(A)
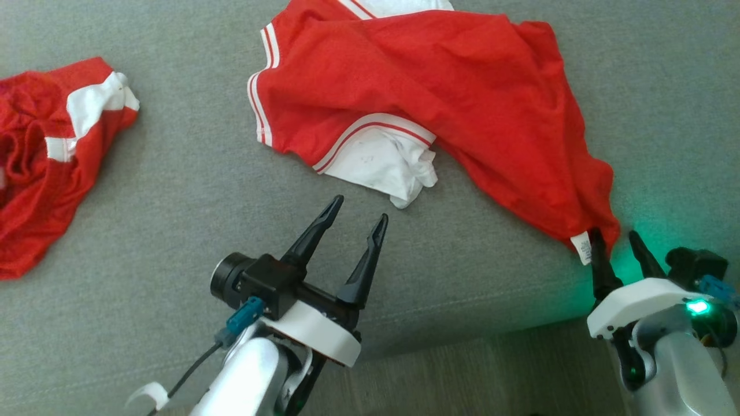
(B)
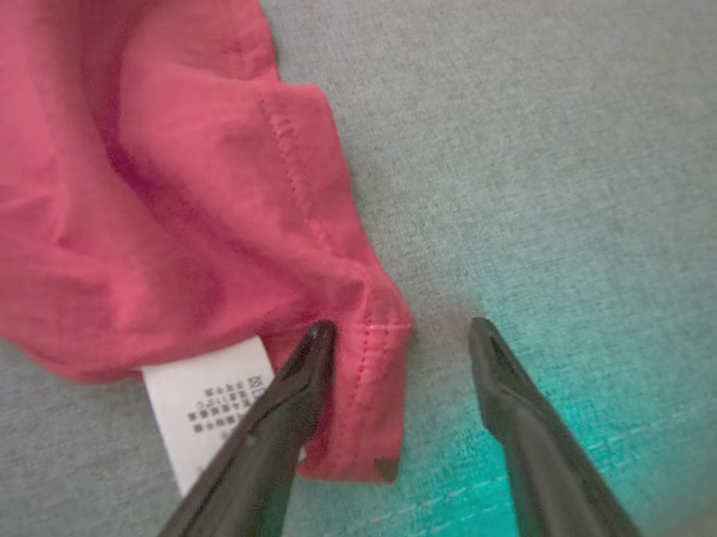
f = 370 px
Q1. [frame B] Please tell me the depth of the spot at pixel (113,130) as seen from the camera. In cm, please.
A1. 12.4

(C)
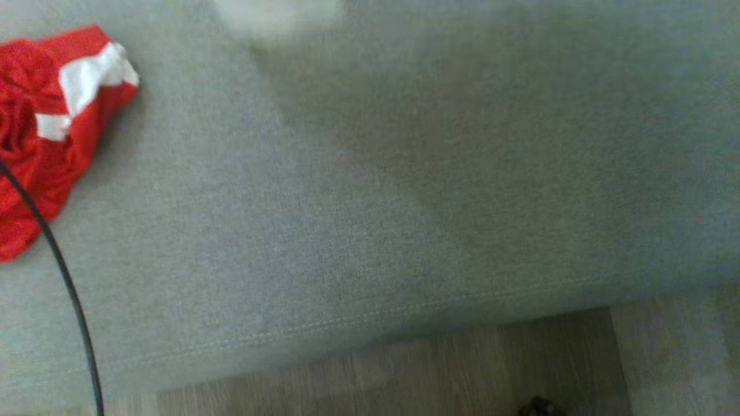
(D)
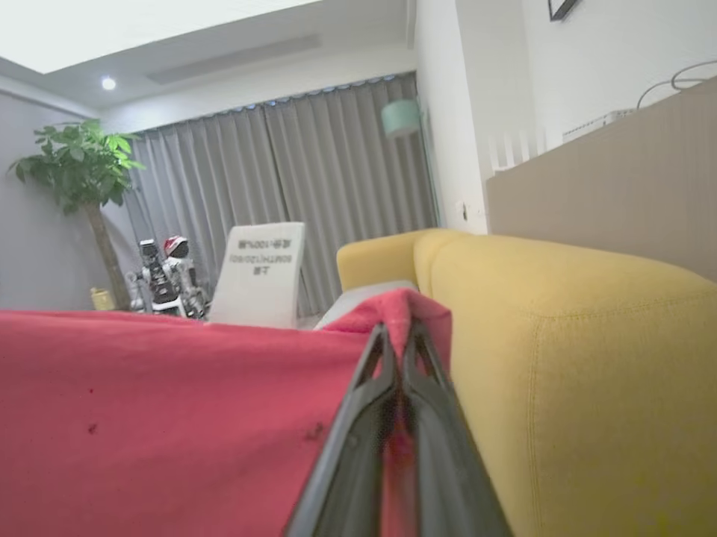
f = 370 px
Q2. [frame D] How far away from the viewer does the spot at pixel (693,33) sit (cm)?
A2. 70.8

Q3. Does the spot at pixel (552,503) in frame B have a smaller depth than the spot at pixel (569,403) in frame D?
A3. Yes

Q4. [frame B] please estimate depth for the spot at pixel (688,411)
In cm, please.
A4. 8.2

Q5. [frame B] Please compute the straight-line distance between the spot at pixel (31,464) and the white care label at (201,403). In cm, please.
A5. 5.4

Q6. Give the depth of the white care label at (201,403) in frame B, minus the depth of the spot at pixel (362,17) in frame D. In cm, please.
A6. -306.0

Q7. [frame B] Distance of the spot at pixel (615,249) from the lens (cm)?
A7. 9.5

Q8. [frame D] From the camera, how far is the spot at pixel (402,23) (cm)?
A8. 328.2

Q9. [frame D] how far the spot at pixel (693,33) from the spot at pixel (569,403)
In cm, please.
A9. 85.4

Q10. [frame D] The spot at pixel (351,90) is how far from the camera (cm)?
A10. 364.7

